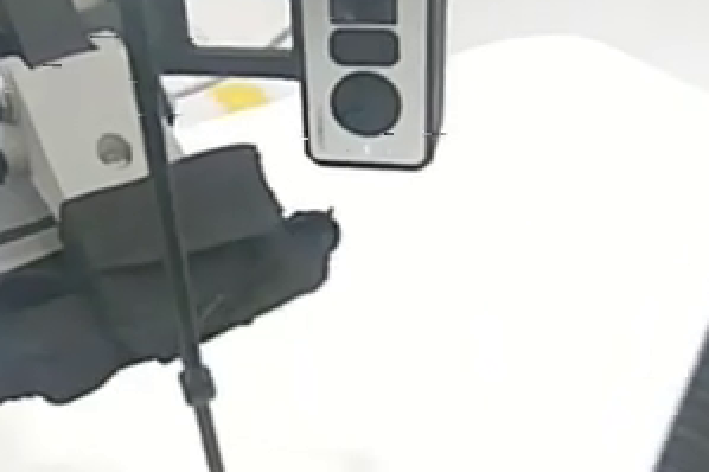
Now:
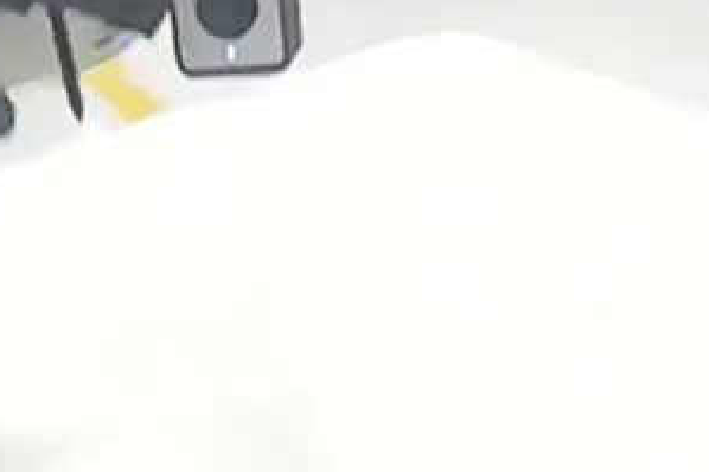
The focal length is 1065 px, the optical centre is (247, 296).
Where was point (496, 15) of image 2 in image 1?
out of view
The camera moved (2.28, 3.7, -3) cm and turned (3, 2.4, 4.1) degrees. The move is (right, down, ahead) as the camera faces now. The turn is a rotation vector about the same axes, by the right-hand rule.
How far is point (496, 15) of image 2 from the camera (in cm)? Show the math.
In image 1: out of view, so can't triangulate
Depth by eye ≈ 263.8 cm
